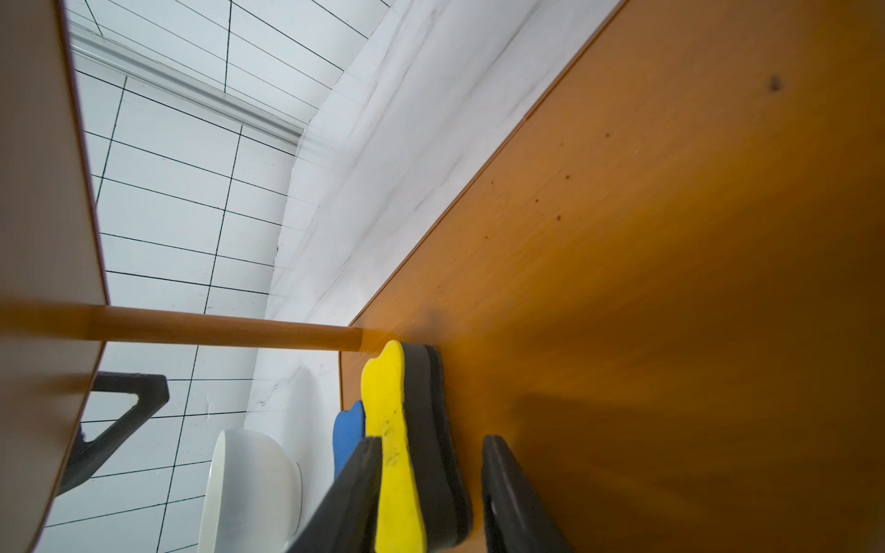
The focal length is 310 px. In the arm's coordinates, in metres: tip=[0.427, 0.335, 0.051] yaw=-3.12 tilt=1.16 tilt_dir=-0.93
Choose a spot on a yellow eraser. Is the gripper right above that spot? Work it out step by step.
Yellow eraser: pixel (401, 511)
Spot straight below the gripper: (494, 448)
Error right in the picture ≈ -0.019 m
Error up in the picture ≈ -0.018 m
Picture right, in the arm's axes = (cos(yaw), sin(yaw)) = (cos(-3.12), sin(-3.12)) = (-1.000, -0.022)
Picture up, in the arm's axes = (-sin(yaw), cos(yaw)) = (0.022, -1.000)
Move = error right × picture right + error up × picture up = -0.019 × (-1.000, -0.022) + (-0.018) × (0.022, -1.000) = (0.019, 0.018) m
New position = tip + move = (0.427, 0.335) + (0.019, 0.018) = (0.446, 0.353) m
Length of the move = √(0.019² + 0.018²) = 0.026 m
Lined up (within 0.02 m)? 0.026 ≥ 0.02, so no
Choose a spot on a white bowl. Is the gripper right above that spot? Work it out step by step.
White bowl: pixel (253, 488)
Spot straight below the gripper: (494, 448)
Error right in the picture ≈ -0.215 m
Error up in the picture ≈ -0.041 m
Picture right, in the arm's axes = (cos(yaw), sin(yaw)) = (cos(-3.12), sin(-3.12)) = (-1.000, -0.022)
Picture up, in the arm's axes = (-sin(yaw), cos(yaw)) = (0.022, -1.000)
Move = error right × picture right + error up × picture up = -0.215 × (-1.000, -0.022) + (-0.041) × (0.022, -1.000) = (0.214, 0.046) m
New position = tip + move = (0.427, 0.335) + (0.214, 0.046) = (0.641, 0.381) m
Length of the move = √(0.214² + 0.046²) = 0.219 m
Lined up (within 0.02 m)? 0.219 ≥ 0.02, so no
